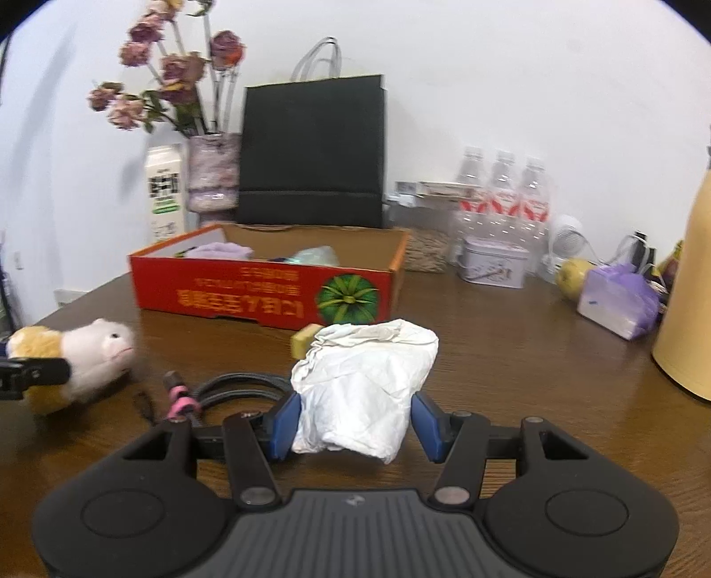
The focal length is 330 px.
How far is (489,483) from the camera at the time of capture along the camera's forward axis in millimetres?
159

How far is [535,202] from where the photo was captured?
1.660 feet

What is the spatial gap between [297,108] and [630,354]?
1.981 feet

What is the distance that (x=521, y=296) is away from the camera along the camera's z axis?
1.491 feet

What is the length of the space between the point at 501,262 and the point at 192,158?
56.7 cm

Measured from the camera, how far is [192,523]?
0.044 metres

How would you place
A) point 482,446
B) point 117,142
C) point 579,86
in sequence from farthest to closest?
point 117,142 > point 579,86 > point 482,446

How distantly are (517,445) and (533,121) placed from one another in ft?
2.117

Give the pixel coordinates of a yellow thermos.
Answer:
(693, 289)

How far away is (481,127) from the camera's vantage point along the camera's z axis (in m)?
0.512

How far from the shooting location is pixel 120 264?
772 mm

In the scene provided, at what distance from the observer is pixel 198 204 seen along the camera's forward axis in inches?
20.80

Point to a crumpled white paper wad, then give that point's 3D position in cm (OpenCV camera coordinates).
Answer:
[365, 383], at (0.3, 2.7, 14.1)

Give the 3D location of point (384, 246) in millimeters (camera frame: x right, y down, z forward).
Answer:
(42, -114, 497)

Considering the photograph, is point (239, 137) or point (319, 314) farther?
point (239, 137)

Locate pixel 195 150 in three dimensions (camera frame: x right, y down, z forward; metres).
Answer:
(-0.292, -0.309, 0.489)

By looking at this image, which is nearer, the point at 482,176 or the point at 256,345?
the point at 256,345

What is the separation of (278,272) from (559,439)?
0.273 metres

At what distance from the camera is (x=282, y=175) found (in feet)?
1.667
